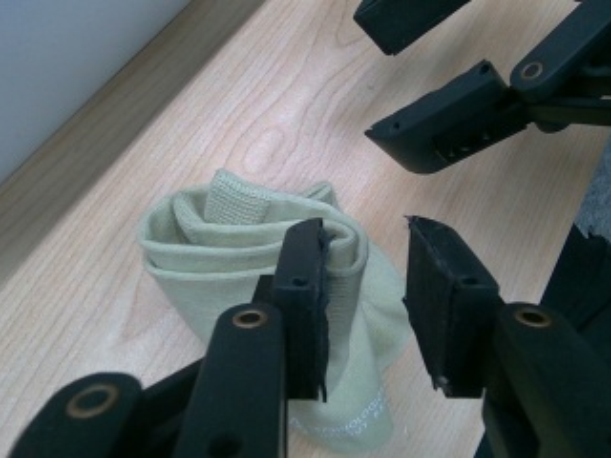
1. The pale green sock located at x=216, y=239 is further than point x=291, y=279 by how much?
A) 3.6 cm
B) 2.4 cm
A) 3.6 cm
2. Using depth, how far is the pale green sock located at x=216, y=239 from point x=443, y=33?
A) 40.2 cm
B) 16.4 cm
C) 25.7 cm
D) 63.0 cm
B) 16.4 cm
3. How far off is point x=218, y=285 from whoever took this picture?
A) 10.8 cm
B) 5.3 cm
A) 10.8 cm
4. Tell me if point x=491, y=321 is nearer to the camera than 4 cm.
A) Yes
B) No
B) No
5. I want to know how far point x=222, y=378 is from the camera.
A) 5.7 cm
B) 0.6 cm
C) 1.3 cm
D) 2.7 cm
A) 5.7 cm
